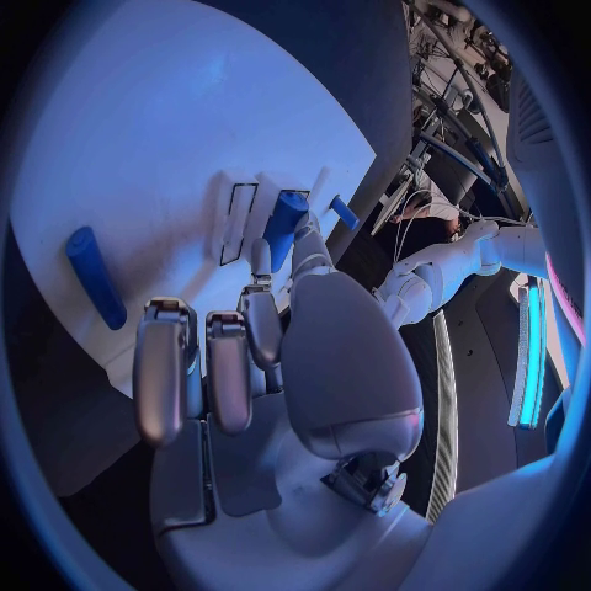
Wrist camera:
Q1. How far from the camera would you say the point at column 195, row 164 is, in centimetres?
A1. 6.7 centimetres.

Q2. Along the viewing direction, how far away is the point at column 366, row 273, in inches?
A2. 63.5 inches.

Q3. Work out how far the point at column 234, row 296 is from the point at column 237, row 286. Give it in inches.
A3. 0.6 inches.

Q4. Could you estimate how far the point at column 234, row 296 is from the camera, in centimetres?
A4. 19.3 centimetres.

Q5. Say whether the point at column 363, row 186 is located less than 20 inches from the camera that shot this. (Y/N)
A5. Y.

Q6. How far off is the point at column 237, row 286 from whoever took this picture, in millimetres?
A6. 183 millimetres.

